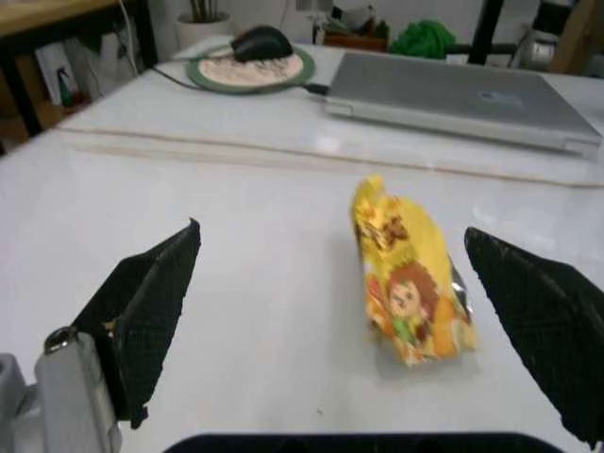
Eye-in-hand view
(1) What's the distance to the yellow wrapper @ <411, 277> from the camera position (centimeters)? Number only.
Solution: 17.7
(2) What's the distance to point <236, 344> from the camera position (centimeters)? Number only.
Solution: 18.3
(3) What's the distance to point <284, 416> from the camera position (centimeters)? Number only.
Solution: 15.8
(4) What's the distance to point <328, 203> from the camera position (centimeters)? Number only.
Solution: 27.2
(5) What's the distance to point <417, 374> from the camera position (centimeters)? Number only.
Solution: 17.4
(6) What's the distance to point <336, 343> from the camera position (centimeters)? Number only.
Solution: 18.5
